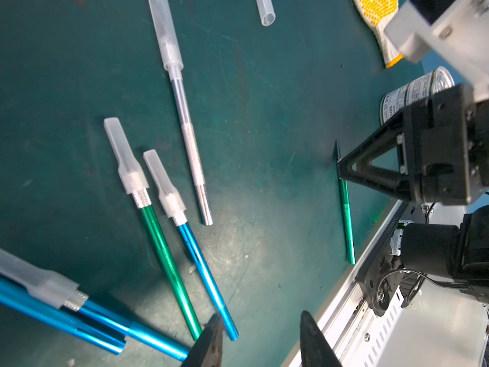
(1) If objects were handed over in order from the top of the image to the bottom, which of the green-handled capped knife at (161, 251) or the long whitish pen-like knife at (182, 111) would be handed over last?
Solution: The green-handled capped knife.
(2) To look directly at the green-handled capped knife at (161, 251), should a person facing the camera head-on turn left or right?
Solution: Right.
